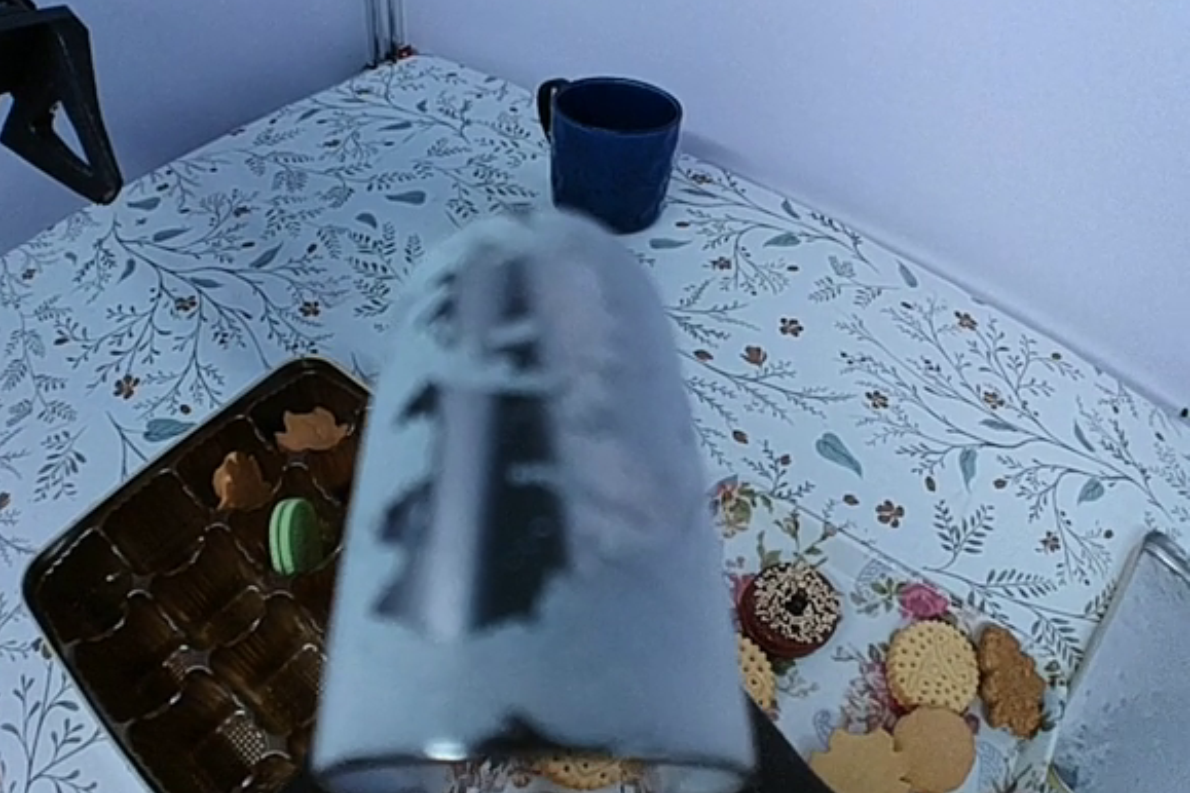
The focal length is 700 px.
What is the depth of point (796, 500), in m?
0.333
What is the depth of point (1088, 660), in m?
0.248
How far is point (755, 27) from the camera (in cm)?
49.8
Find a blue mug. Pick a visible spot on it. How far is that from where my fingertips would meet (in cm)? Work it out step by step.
Where the fingertips would meet: at (543, 682), depth ≈ 9.3 cm
Blue mug: at (636, 159), depth ≈ 44.3 cm
Ahead = object depth - fingertip depth = 44.3 - 9.3 = 35.0 cm
Right of the fingertips ≈ 6.5 cm
Down from the fingertips ≈ -15.9 cm
Straight-line distance = √(ahead² + right² + down²) = √(35.0² + 6.5² + (-15.9)²) = 39.0 cm
